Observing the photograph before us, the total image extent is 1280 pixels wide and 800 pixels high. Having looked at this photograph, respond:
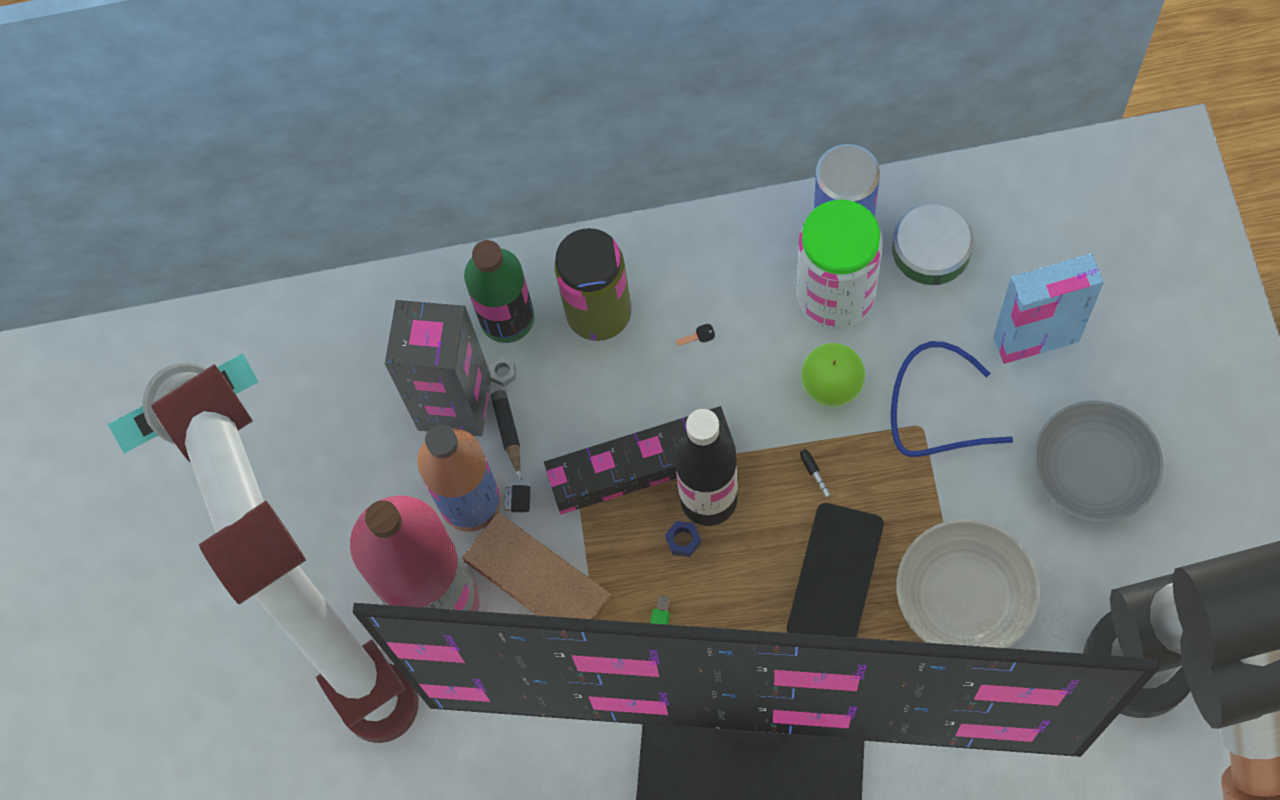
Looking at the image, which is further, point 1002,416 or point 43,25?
point 1002,416

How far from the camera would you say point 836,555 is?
198.4cm

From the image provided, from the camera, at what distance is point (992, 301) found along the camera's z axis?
2.079 meters

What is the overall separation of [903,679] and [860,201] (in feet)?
2.062

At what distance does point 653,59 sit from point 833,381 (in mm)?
439

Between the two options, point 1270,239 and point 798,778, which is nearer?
point 798,778

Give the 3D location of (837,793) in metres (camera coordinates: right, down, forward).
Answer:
(0.193, 0.384, 1.900)

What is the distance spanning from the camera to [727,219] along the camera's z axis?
2131 mm

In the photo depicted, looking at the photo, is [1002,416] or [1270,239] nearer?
[1002,416]

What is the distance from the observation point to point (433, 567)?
1769 mm

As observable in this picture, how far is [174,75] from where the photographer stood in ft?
6.641

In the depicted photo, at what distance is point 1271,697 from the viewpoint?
1.543 m

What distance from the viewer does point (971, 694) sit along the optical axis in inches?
61.94

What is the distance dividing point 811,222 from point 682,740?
0.532 metres

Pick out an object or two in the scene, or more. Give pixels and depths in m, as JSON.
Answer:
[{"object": "box", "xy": [619, 465], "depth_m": 1.997}]

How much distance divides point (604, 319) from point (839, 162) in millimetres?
292

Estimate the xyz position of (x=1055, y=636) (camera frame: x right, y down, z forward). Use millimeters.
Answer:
(416, 237, 1951)

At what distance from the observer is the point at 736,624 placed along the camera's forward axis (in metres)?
1.974
